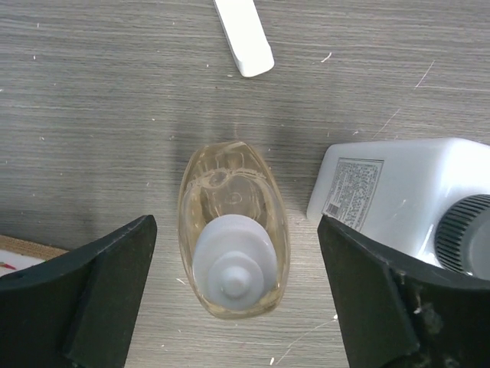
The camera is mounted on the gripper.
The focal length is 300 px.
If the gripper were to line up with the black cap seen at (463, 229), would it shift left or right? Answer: right
